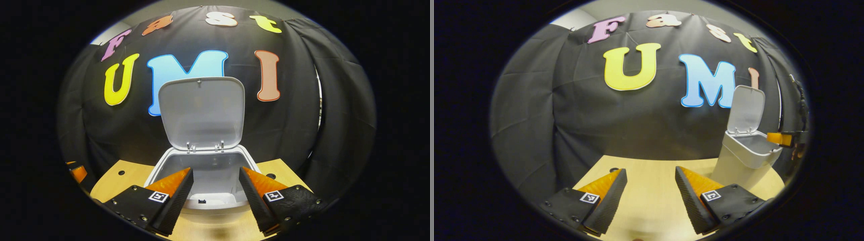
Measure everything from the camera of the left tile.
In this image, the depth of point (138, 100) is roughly 15.1 inches.
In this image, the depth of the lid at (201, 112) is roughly 8.9 inches.
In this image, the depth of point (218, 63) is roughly 14.5 inches.
